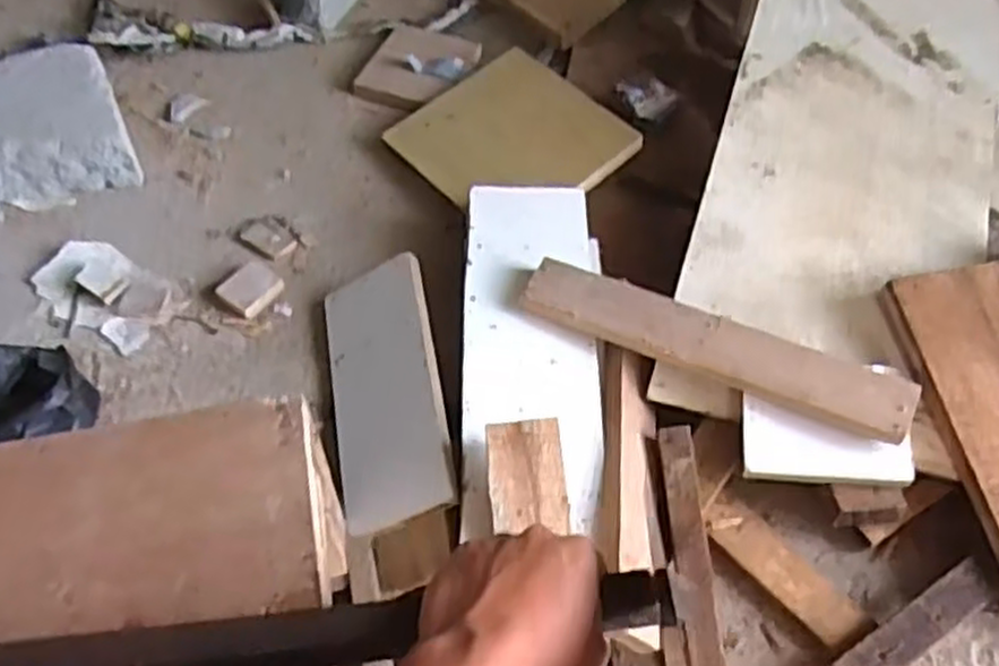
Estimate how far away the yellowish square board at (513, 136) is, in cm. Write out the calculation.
Edge pixels: (382, 134), (642, 142)
Physical size ≈ 28.6 cm
Size in pixels = √((642 − 382)² + (142 − 134)²) = 260 px
Focal length ≈ 880 px
Distance = focal length × physical size / size in pixels = 880 × 28.6 / 260 = 96.8 cm
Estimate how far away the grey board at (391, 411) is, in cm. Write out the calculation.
Edge pixels: (367, 271), (403, 522)
Physical size ≈ 22.4 cm
Size in pixels = √((403 − 367)² + (522 − 271)²) = 254 px
Distance = focal length × physical size / size in pixels = 880 × 22.4 / 254 = 77.6 cm
